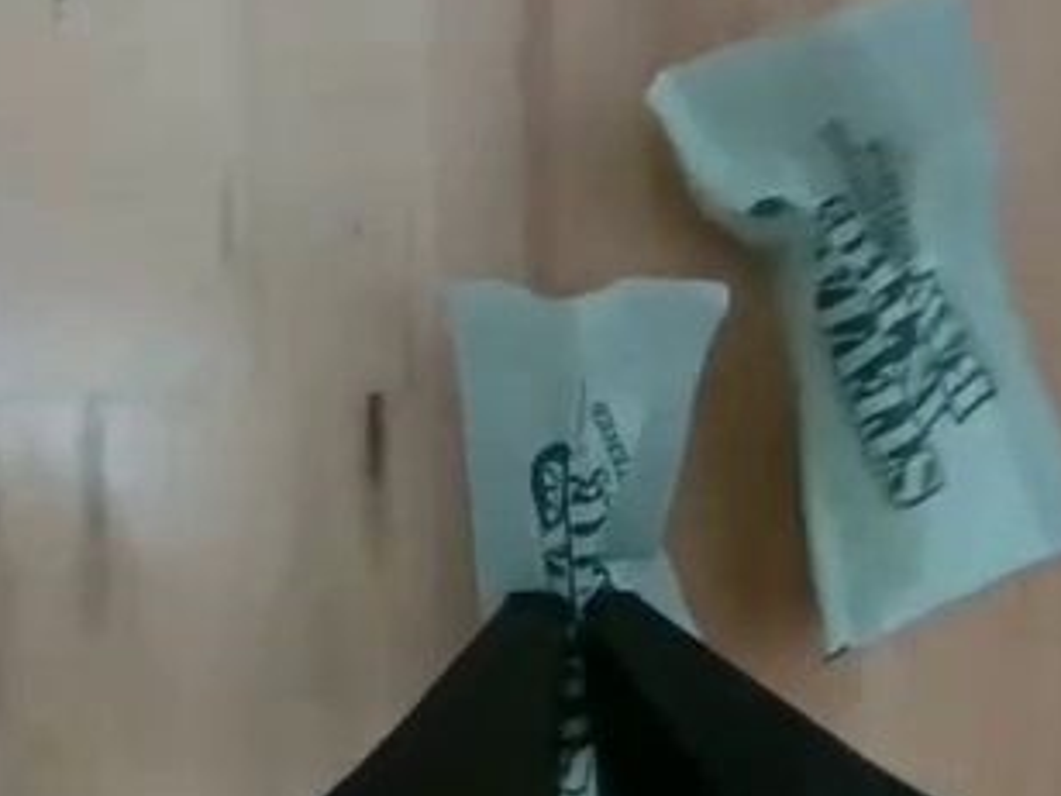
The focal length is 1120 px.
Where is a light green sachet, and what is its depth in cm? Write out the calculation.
Location: (825, 118)
Opposite edges: (803, 34), (985, 587)
Size in the image = √((985 - 803)² + (587 - 34)²) = 582 px
True size ≈ 5.5 cm
Distance = focal length × true size / size in the image = 1120 × 5.5 / 582 = 10.6 cm
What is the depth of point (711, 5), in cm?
10.0
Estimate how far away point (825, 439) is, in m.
0.104
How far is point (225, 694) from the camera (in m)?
0.103
